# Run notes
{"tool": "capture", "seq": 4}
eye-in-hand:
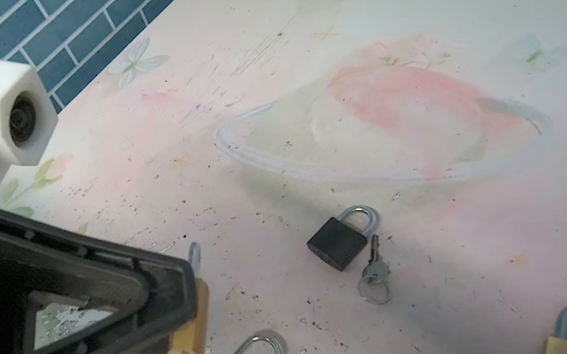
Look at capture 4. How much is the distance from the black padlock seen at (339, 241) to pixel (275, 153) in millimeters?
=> roughly 121 millimeters
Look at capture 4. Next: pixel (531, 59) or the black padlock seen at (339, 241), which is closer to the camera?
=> Should be the black padlock seen at (339, 241).
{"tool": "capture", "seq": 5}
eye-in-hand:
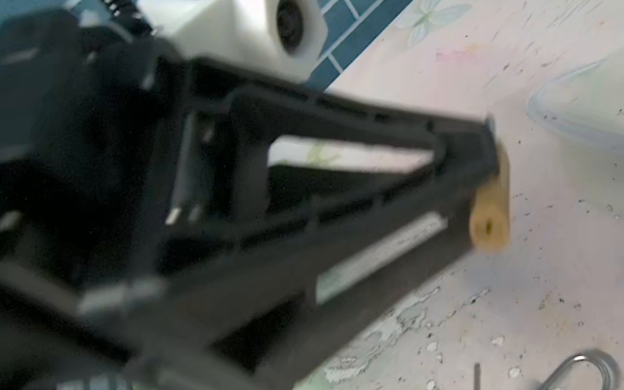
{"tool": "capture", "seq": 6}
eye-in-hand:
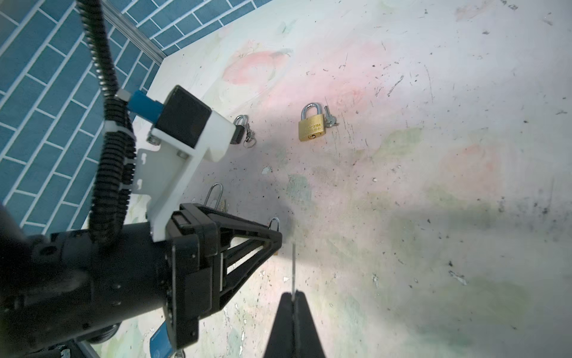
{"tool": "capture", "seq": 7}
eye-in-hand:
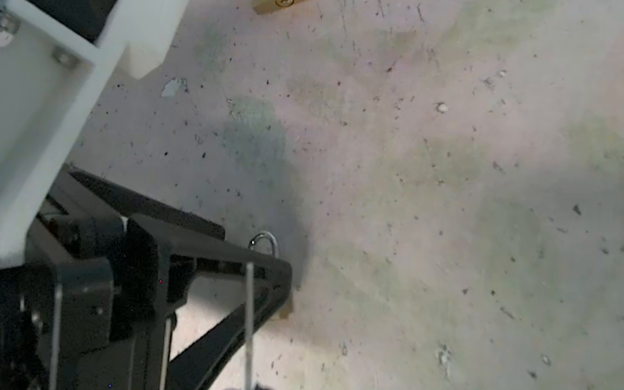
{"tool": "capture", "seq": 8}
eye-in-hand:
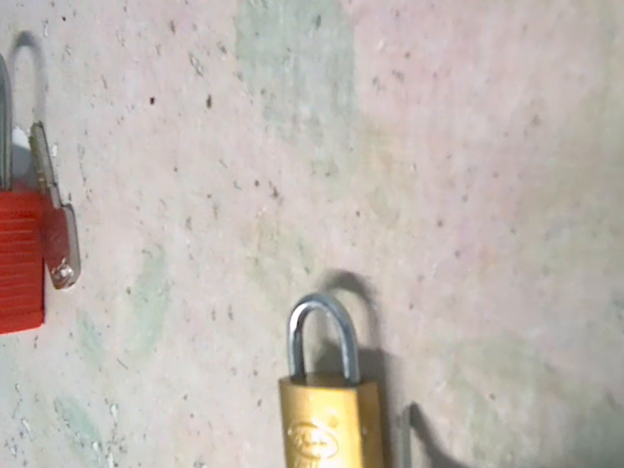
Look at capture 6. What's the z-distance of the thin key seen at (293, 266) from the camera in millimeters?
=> 218 millimeters or so.
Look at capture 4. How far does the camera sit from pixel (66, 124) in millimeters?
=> Its depth is about 545 millimeters.
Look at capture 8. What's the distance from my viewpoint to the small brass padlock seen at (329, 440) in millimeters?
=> 103 millimeters or so.
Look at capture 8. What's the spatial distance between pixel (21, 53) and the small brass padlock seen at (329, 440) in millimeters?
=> Best guess: 179 millimeters.
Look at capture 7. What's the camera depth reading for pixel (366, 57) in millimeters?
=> Around 233 millimeters.
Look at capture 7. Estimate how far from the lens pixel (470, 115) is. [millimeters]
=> 211 millimeters or so.
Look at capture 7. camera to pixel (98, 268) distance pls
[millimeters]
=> Its depth is about 118 millimeters.
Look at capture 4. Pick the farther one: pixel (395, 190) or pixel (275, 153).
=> I think pixel (275, 153).
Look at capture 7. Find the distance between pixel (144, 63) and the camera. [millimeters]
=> The depth is 138 millimeters.
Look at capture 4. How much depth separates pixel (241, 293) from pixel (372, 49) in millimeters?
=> It's 152 millimeters farther away.
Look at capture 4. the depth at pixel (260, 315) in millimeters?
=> It's roughly 297 millimeters from the lens.
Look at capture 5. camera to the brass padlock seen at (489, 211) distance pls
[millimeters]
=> It's roughly 125 millimeters from the lens.
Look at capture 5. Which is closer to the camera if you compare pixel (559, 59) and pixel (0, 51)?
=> Pixel (0, 51), it seems.
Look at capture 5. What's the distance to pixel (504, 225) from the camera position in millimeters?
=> That's 126 millimeters.
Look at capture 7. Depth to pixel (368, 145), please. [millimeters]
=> The depth is 223 millimeters.
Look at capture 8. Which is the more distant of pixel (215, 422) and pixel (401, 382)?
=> Pixel (215, 422) is further.
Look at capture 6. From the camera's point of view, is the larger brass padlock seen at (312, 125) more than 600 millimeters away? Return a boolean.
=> False
